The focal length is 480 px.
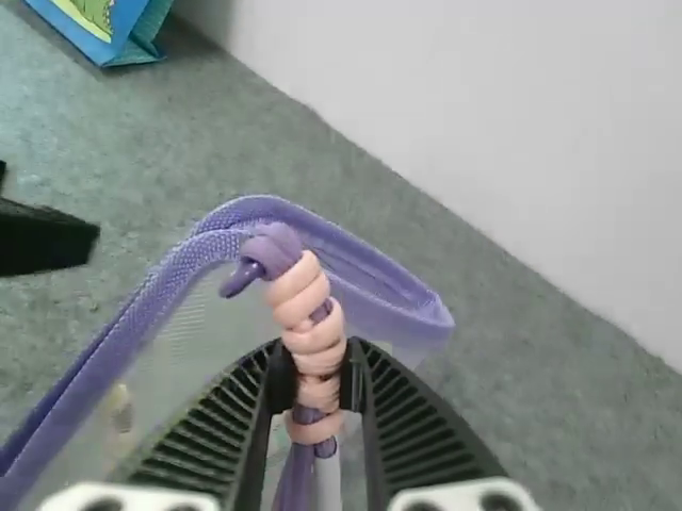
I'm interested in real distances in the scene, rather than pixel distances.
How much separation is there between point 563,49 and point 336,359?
0.39m

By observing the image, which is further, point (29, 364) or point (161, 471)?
point (29, 364)

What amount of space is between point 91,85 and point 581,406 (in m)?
0.55

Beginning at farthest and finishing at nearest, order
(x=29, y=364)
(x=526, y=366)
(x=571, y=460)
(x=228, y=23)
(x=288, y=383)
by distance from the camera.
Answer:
(x=228, y=23) > (x=526, y=366) > (x=571, y=460) > (x=29, y=364) > (x=288, y=383)

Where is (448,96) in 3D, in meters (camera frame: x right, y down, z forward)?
(0.095, -0.157, 0.471)

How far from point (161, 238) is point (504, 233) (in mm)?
337

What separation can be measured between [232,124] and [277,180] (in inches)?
3.50

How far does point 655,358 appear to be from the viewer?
1.569 ft

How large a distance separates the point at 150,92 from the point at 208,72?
7.7cm

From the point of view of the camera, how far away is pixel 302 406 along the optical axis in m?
0.12

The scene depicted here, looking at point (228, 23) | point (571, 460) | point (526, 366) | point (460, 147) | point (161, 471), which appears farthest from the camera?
point (228, 23)

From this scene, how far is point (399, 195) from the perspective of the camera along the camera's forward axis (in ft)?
1.70

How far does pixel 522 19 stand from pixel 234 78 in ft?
1.06

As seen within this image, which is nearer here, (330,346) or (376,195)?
(330,346)

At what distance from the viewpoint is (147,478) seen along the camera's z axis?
0.254 feet

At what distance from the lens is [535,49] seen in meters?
0.41

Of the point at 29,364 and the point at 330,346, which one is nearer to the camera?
the point at 330,346

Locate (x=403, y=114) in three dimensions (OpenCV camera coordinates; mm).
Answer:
(55, -149, 506)

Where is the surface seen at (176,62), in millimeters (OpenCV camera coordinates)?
(-199, -221, 549)

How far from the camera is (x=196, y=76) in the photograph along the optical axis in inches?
21.42

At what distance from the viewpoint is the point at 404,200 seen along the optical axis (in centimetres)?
51.7

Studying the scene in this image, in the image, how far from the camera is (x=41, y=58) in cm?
48.9

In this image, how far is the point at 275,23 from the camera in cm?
53.7
